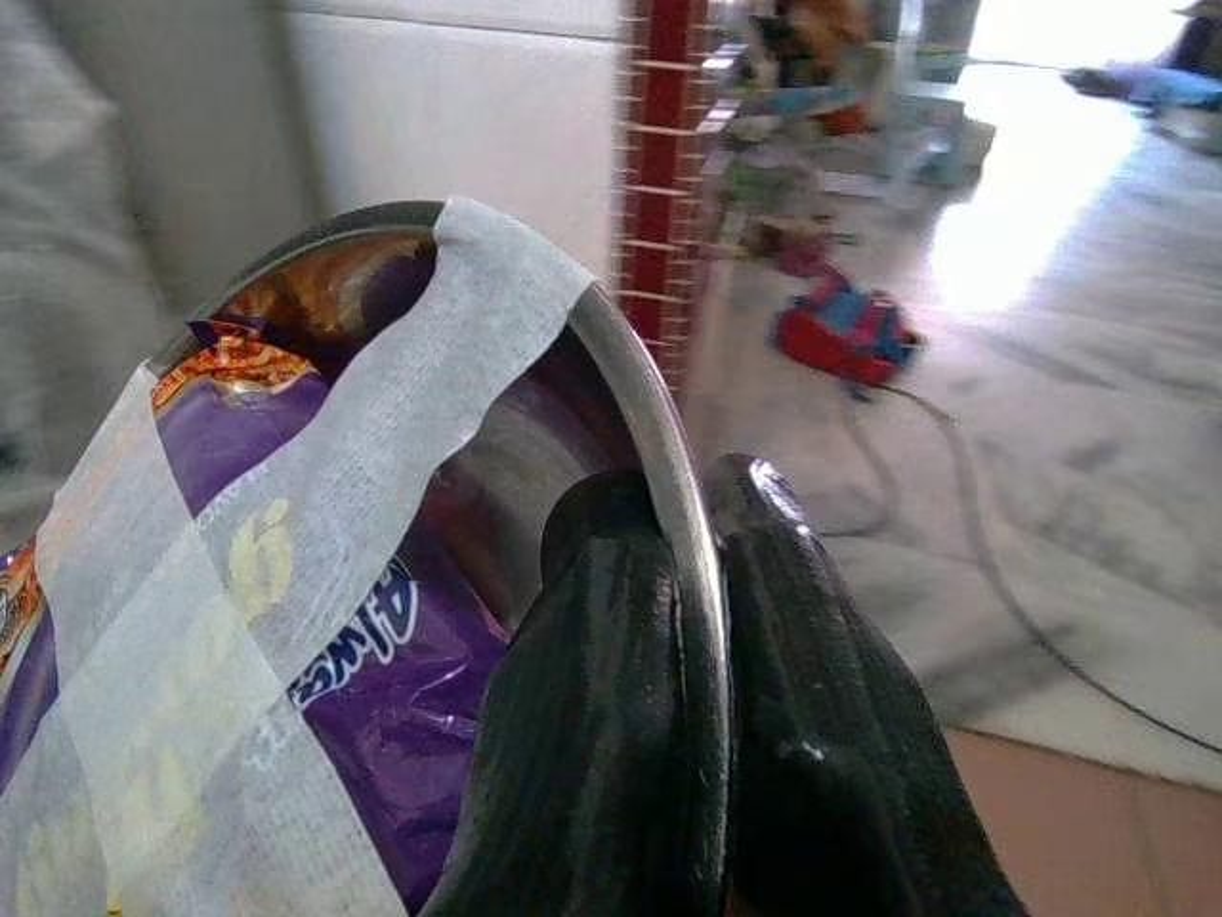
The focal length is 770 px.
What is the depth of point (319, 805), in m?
0.09
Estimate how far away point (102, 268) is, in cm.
40.8
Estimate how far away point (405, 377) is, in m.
0.11
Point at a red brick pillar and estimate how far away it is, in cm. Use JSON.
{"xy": [669, 96], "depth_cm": 64.0}
